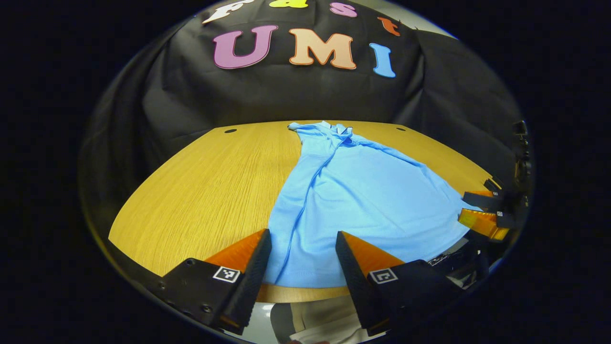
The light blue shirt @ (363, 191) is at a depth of 22.0 cm.
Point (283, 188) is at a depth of 22.0 cm.
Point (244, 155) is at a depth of 33.7 cm.
